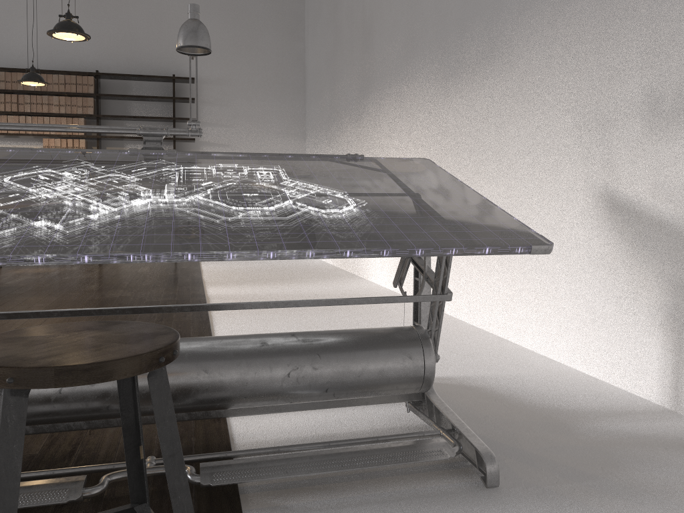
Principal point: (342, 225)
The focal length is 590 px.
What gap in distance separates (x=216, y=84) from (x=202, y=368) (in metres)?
7.36

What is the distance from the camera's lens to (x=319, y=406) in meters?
1.88

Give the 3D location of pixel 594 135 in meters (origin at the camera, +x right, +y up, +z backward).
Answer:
(1.07, 0.38, -2.50)

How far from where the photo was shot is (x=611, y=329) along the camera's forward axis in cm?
241

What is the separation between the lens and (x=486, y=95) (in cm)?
340

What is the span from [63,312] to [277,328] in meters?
2.10

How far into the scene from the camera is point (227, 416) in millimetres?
1807

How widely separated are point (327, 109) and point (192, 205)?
5.85m

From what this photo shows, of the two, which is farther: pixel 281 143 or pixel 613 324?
pixel 281 143

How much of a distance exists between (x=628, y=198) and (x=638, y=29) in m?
0.64

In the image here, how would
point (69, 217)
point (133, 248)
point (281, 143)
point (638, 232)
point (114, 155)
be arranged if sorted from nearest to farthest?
point (133, 248) → point (69, 217) → point (114, 155) → point (638, 232) → point (281, 143)

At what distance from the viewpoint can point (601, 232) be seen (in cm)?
246

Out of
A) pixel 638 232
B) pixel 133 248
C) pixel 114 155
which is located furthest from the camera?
pixel 638 232

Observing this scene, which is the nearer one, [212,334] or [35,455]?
[35,455]

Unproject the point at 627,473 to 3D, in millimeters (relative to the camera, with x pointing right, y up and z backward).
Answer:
(778, -675, -1612)

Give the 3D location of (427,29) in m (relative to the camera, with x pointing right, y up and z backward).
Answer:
(0.61, 1.41, -4.23)

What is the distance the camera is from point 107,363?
2.62 ft

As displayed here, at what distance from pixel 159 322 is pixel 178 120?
5.00 m

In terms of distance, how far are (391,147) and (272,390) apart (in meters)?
3.64

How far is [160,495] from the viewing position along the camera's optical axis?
1479 mm

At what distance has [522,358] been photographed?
282 centimetres

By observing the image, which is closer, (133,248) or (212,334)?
(133,248)

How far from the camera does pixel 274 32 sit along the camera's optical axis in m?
8.53
